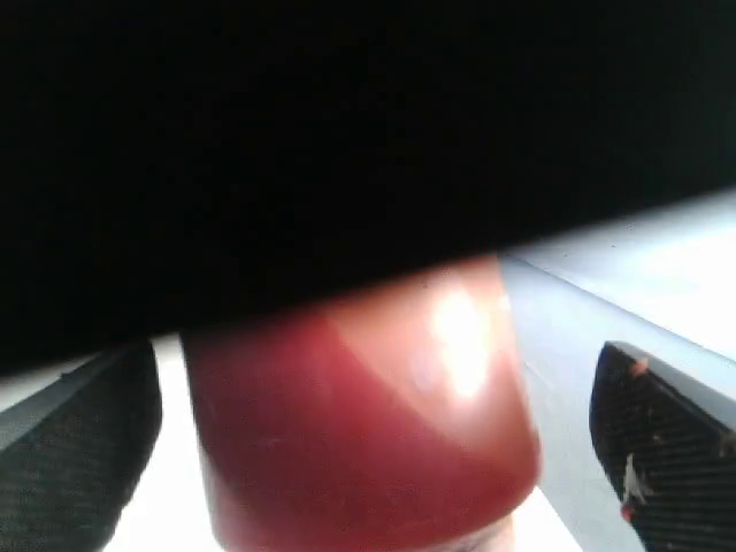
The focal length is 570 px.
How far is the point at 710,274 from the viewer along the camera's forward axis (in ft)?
2.79

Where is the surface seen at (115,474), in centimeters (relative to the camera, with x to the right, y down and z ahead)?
(-4.5, 4.0, 10.4)

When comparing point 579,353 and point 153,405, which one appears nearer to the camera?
point 153,405

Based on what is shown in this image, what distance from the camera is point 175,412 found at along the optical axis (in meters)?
0.28

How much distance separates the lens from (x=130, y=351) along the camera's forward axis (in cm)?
11.1

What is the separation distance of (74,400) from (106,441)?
13 millimetres

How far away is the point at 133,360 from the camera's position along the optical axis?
4.30 inches

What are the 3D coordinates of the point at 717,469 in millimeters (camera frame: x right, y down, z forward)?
(50, 31, 82)

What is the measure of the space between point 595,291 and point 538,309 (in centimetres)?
9.5

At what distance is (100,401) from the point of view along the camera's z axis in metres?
0.10

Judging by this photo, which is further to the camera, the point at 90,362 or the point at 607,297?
the point at 607,297

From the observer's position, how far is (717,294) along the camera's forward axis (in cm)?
85.0

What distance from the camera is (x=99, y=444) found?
9.8 centimetres

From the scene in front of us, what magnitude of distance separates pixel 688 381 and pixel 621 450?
2.0cm

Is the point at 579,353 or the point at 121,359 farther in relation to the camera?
the point at 579,353

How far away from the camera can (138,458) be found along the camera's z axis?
112 mm

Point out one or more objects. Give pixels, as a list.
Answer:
- red sauce (346, 437)

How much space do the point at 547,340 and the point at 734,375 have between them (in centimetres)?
26.7
